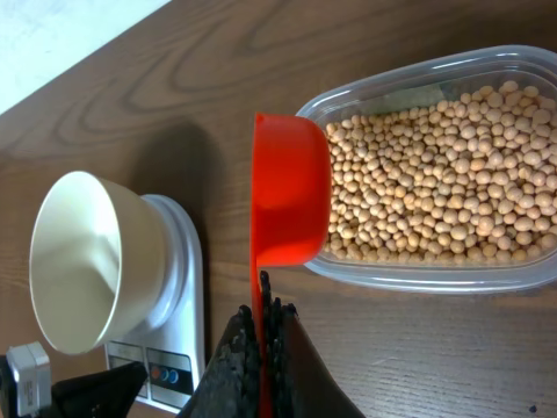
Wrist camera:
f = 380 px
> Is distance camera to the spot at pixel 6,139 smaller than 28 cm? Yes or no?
no
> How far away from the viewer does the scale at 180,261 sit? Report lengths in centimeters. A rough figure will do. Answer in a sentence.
The range from the camera to the scale at 180,261 is 35 cm.
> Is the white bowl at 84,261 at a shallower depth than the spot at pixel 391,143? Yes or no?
no
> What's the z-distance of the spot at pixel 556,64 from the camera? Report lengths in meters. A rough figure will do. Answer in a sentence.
From the lens, the spot at pixel 556,64 is about 0.18 m away.
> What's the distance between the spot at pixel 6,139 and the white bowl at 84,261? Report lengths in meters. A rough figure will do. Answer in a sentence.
The direct distance between the spot at pixel 6,139 and the white bowl at 84,261 works out to 0.47 m.
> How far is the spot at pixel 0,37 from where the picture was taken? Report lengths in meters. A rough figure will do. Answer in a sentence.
From the viewpoint of this photo, the spot at pixel 0,37 is 0.49 m away.
